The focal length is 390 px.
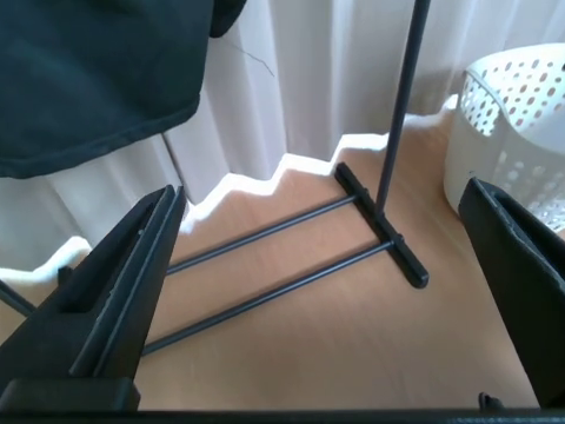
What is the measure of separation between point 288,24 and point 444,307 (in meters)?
0.700

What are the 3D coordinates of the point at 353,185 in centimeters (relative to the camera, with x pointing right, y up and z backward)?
(19.3, 7.4, -104.9)

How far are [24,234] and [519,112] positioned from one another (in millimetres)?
1275

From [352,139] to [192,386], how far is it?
799mm

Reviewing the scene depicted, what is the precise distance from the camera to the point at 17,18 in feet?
0.821

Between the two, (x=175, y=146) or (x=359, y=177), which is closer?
(x=175, y=146)

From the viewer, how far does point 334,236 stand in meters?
0.987

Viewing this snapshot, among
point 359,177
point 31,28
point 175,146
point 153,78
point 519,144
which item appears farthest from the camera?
point 359,177

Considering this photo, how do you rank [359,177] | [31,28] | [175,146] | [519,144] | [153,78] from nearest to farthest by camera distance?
1. [31,28]
2. [153,78]
3. [519,144]
4. [175,146]
5. [359,177]

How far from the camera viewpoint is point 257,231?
39.98 inches

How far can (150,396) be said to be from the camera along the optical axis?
78.0cm

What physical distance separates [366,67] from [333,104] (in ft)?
0.432

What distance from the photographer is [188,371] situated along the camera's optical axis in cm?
80.8

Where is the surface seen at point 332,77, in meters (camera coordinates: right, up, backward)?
(0.118, 0.320, -0.911)

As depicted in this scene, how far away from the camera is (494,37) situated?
109.3 cm

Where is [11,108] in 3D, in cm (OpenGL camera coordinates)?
(-19.4, 7.4, -28.0)

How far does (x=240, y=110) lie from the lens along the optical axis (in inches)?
35.12

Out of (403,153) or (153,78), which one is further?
(403,153)

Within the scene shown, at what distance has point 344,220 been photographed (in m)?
1.014

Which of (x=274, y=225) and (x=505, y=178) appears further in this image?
(x=274, y=225)

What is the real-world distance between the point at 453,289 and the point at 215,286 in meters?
0.551

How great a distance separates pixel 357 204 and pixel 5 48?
872 mm

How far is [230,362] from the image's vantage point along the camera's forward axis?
2.669 ft
